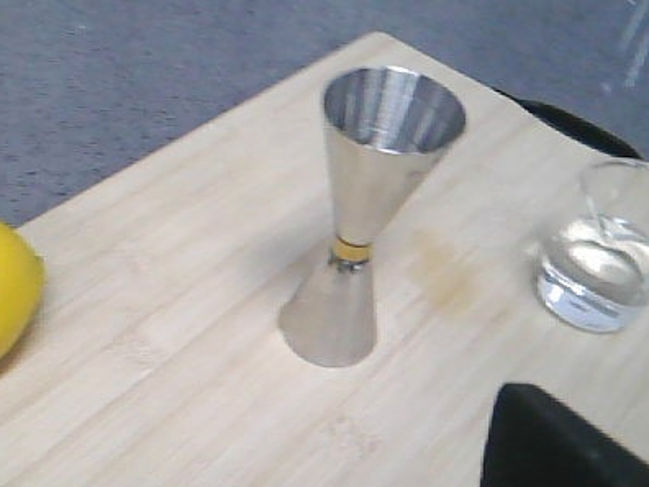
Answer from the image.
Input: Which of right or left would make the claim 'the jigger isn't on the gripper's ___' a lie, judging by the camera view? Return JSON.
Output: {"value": "right"}
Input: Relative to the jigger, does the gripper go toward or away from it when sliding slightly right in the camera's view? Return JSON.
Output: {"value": "toward"}
